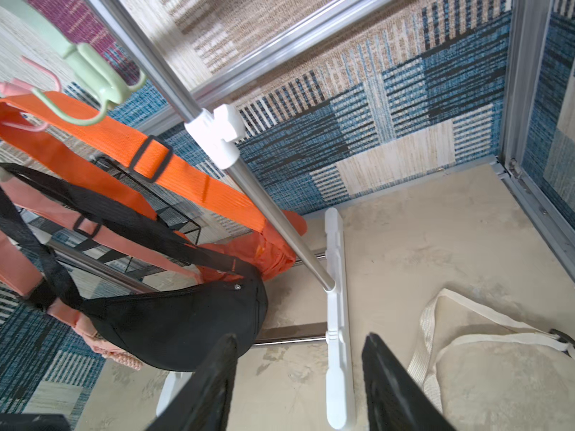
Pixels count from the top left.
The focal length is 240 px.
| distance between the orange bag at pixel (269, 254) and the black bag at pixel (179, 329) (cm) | 22.5 |
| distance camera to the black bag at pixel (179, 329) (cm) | 45.0 |
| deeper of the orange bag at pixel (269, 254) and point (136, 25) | orange bag at pixel (269, 254) |
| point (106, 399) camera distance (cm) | 67.5 |
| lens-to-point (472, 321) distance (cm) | 36.4 |
